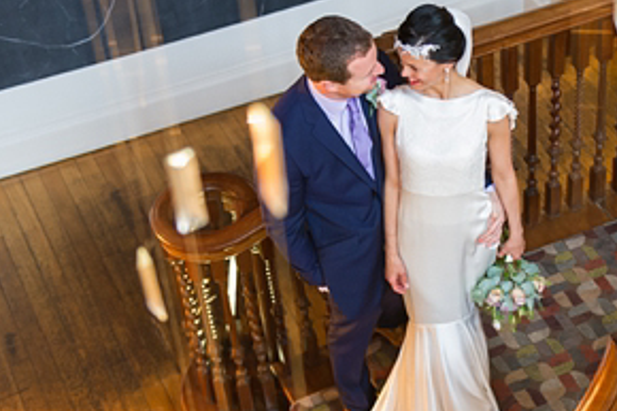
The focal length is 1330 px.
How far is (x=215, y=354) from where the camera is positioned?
478 centimetres

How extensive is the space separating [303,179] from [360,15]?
10.8 feet

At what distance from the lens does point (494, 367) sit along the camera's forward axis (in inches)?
175

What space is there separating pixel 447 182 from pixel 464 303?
1.48ft

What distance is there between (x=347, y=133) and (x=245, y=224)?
28.2 inches

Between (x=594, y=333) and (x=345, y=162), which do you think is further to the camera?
(x=594, y=333)

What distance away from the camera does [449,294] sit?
12.8 ft

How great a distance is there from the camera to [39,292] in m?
5.83

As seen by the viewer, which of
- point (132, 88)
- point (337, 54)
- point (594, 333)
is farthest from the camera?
point (132, 88)

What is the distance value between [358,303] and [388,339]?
0.53 m

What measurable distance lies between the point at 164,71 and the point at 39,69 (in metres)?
0.62

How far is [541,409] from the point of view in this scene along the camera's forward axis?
4.27m

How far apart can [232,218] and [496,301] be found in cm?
111

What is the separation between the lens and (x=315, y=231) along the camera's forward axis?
3.95 m

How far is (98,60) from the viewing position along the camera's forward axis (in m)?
6.51

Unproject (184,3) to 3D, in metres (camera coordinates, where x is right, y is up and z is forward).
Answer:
(-0.59, 0.97, 6.53)

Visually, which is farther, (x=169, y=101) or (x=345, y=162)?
(x=169, y=101)

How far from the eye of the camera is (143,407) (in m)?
5.25

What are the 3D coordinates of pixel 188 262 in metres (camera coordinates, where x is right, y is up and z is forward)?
(-0.39, -0.19, 4.40)

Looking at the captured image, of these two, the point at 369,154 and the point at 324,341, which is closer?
the point at 369,154

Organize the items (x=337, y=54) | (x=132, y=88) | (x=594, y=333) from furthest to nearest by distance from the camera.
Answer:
(x=132, y=88), (x=594, y=333), (x=337, y=54)

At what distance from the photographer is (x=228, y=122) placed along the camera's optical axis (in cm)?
673

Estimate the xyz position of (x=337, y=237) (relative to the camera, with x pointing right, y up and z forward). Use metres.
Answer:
(0.09, -0.09, 3.94)
